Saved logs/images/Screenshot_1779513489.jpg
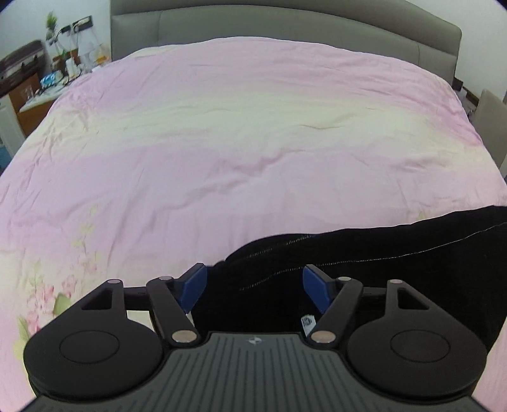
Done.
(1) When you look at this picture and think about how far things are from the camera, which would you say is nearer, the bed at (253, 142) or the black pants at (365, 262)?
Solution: black pants
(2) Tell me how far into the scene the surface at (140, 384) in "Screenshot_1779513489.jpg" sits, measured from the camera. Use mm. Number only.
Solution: 40
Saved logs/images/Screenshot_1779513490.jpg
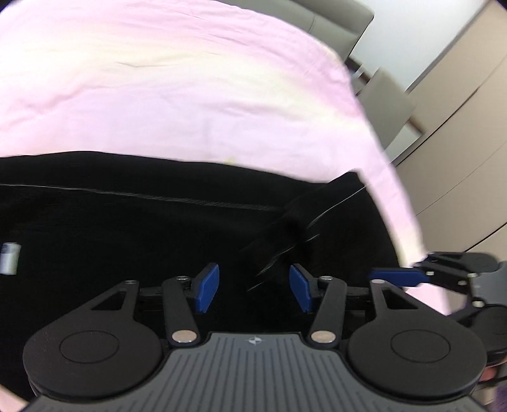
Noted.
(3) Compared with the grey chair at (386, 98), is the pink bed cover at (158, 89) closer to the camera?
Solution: Yes.
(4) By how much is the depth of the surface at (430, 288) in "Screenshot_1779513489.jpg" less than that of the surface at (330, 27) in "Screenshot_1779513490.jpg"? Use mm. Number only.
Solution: 583
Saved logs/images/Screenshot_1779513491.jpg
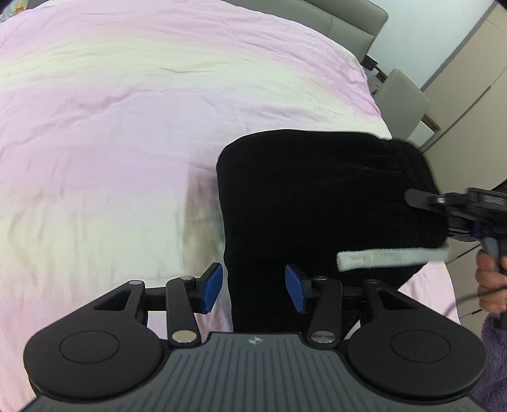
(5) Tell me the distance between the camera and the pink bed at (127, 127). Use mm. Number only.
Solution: 315
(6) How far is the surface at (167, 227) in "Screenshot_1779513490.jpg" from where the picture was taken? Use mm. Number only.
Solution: 206
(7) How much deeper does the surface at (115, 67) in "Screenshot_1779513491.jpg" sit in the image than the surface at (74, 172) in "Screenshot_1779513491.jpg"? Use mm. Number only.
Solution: 118
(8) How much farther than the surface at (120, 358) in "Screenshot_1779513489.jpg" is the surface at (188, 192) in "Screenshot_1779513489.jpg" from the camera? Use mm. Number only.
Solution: 308
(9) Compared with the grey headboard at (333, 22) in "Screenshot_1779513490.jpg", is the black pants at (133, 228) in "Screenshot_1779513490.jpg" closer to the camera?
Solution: Yes.
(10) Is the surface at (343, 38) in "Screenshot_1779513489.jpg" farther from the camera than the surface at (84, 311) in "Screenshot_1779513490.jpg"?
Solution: Yes.
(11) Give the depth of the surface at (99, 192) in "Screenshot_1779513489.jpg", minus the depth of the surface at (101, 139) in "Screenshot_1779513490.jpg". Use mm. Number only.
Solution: 117
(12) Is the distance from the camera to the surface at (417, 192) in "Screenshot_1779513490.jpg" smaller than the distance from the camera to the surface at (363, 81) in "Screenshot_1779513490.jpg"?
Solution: No.
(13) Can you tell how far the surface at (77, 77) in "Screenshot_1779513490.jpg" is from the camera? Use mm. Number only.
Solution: 248
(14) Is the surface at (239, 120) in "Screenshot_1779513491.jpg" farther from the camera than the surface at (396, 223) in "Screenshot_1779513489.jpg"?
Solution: Yes.
